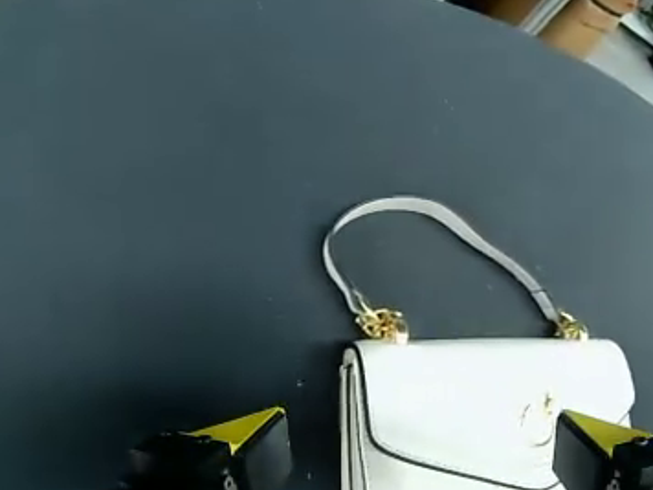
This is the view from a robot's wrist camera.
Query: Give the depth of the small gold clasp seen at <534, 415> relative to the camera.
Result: 17.8cm
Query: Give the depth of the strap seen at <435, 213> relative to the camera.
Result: 26.9cm
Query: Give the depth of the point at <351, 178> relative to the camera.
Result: 27.1cm
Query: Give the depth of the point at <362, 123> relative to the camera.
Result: 28.9cm
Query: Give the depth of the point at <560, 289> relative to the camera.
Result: 27.4cm
